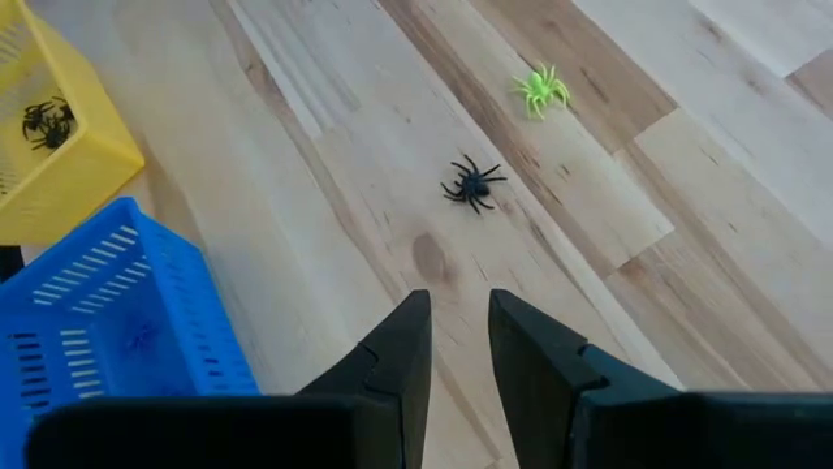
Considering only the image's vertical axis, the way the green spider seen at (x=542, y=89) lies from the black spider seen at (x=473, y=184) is up.
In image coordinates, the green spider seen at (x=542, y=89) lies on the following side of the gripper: right.
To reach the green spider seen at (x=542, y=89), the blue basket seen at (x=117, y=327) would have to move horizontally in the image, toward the right.
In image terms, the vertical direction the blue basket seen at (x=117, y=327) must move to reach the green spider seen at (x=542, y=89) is up.
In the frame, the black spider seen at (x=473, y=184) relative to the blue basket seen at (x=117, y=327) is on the right.
